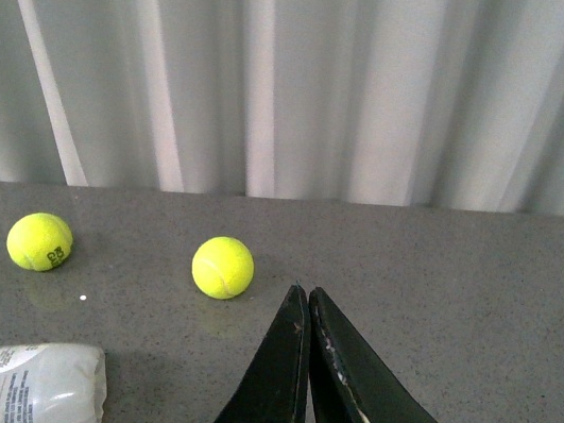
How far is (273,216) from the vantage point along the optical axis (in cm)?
62.3

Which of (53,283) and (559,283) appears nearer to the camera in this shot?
(53,283)

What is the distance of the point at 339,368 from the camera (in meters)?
0.073

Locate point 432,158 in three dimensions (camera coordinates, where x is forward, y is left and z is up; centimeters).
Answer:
(65.6, -23.1, 8.1)

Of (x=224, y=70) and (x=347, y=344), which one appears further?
(x=224, y=70)

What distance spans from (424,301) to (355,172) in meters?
0.236

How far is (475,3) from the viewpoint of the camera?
0.528m

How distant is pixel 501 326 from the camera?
1.513 feet

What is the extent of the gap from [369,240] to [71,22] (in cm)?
48.6

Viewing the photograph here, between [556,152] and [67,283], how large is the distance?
27.60 inches

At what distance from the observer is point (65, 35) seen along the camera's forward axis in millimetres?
532

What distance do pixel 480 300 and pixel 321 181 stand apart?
0.290 m

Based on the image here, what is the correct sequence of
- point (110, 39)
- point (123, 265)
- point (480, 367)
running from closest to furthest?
1. point (480, 367)
2. point (123, 265)
3. point (110, 39)

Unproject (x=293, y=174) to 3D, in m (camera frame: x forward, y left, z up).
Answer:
(0.652, -0.018, 0.057)

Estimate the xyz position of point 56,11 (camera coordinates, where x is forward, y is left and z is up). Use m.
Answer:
(0.513, 0.284, 0.253)

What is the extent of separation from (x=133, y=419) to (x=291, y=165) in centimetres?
40.3

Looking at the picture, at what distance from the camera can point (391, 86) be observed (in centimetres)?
56.2

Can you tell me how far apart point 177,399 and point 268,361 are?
0.339 metres

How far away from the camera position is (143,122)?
2.058 feet

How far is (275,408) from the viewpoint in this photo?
0.209 ft

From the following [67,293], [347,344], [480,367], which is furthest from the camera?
[67,293]

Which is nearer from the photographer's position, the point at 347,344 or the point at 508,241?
the point at 347,344

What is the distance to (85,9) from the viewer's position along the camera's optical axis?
20.82 inches
